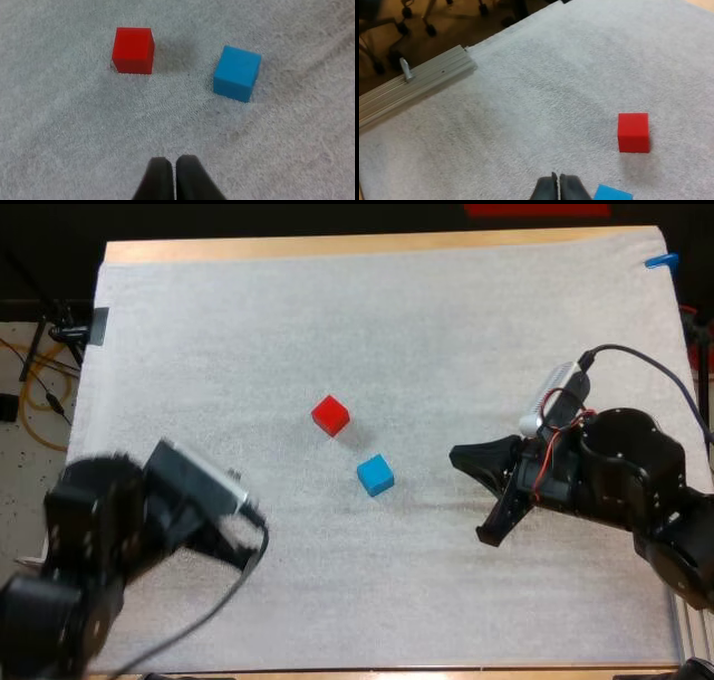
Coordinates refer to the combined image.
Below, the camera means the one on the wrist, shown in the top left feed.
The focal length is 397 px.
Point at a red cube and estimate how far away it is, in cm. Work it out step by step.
Location: (133, 50)
Opposite edges: (132, 73), (134, 27)
Size in the image = √((134 − 132)² + (73 − 27)²) = 46 px
True size ≈ 5.3 cm
Depth = focal length × true size / size in the image = 397 × 5.3 / 46 = 45.7 cm
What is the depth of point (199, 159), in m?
0.402
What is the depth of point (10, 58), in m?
0.485
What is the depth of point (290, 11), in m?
0.471
